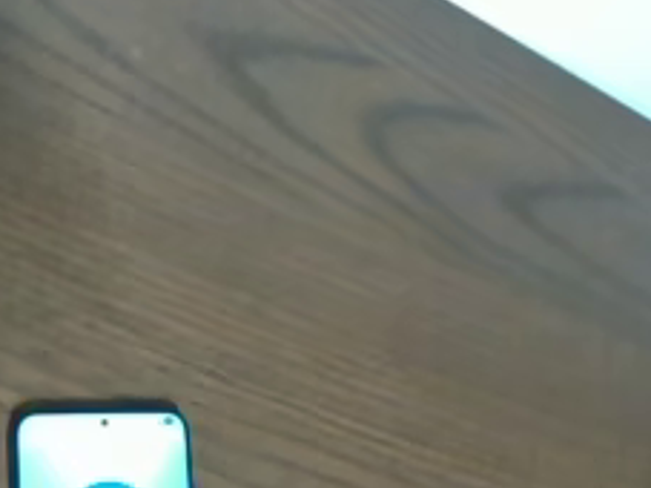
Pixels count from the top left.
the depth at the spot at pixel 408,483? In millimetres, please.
450 mm
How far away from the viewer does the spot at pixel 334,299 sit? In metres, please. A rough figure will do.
0.45 m
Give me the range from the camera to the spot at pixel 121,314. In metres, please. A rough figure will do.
0.38 m
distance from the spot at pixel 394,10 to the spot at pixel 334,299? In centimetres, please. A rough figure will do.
18 cm
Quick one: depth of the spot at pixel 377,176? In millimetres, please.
495 mm
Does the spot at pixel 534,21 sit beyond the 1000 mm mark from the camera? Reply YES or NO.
NO
